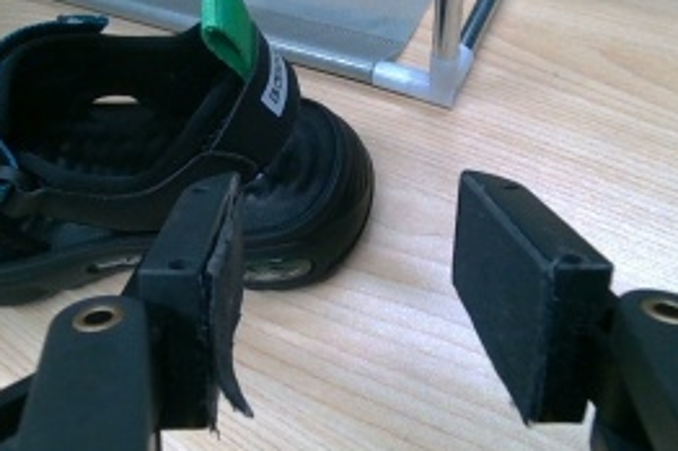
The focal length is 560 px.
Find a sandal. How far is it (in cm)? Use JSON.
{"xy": [9, 208], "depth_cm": 15.9}
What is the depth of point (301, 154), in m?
0.192
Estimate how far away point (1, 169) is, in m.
0.149
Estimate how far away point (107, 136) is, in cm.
22.2
